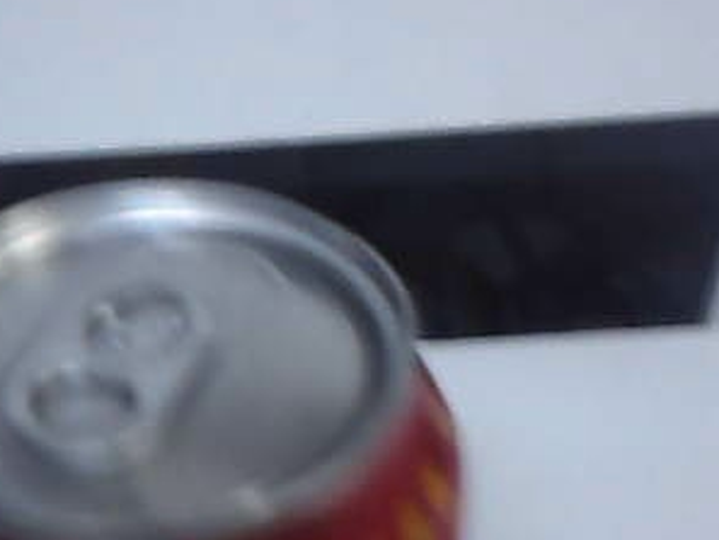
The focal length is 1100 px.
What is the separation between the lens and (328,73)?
273 mm

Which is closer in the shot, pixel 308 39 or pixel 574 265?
pixel 308 39

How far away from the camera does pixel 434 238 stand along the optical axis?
30.7 cm

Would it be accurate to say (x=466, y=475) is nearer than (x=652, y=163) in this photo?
Yes

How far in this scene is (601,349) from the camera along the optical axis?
0.286 meters

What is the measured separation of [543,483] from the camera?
0.244 m

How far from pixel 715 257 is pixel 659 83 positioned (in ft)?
0.202

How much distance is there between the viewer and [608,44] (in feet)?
0.920

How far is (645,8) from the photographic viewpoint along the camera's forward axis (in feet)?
0.907

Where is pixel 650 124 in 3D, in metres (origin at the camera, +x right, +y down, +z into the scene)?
(0.074, -0.037, 0.297)

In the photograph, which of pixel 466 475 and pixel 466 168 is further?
pixel 466 168

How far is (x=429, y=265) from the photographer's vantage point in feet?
1.024

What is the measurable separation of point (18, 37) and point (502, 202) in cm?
13.2

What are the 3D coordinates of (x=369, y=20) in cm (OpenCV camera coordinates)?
(0.2, -5.9, 26.7)

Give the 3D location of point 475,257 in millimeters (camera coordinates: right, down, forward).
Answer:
(32, -3, 313)

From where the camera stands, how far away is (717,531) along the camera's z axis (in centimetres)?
23.6

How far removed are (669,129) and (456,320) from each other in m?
0.077

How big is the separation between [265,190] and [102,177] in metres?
0.042

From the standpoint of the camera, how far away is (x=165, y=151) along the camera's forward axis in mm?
278

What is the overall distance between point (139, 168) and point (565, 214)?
116 millimetres

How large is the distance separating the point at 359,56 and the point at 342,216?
46 mm
